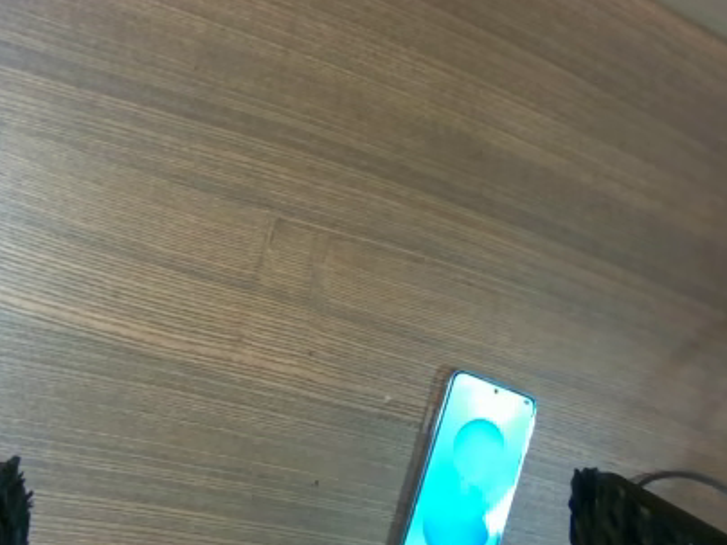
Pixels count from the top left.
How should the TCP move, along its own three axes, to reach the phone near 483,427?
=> 11.6 centimetres to the right, 18.1 centimetres down, 24.2 centimetres forward
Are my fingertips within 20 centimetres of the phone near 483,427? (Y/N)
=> N
